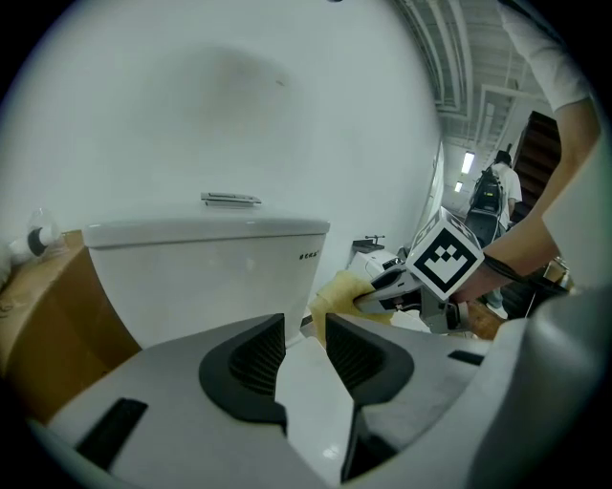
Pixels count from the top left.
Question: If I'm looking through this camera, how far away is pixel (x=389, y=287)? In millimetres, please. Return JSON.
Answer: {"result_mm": 191}

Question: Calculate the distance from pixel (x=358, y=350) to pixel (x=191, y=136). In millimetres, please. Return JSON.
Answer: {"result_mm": 433}

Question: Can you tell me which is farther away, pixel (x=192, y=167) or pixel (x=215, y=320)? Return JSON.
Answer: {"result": "pixel (x=192, y=167)"}

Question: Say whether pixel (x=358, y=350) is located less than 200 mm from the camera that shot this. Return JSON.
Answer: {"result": true}

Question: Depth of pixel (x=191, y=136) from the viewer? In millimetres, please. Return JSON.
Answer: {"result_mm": 221}

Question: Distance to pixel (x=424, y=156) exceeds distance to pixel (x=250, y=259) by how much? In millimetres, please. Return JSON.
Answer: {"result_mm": 1034}

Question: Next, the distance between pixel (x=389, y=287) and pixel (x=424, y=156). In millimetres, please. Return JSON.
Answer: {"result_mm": 1929}

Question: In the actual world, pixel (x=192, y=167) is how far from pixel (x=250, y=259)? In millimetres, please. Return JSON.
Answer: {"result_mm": 269}

